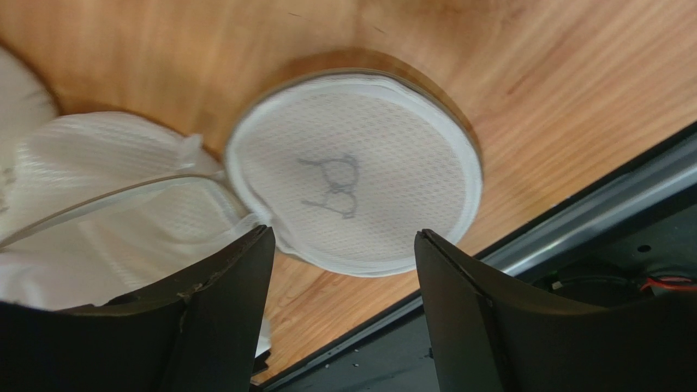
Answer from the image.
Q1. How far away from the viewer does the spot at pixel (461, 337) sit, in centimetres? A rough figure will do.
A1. It's about 9 cm away.

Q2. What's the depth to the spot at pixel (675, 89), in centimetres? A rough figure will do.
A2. 15 cm or so.

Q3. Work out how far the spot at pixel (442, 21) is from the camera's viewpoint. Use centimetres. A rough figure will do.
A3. Looks like 15 cm.

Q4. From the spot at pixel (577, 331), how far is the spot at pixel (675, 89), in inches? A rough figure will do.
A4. Around 7 in.

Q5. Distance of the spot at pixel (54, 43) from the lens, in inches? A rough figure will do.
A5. Roughly 8 in.

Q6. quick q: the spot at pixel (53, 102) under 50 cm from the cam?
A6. yes

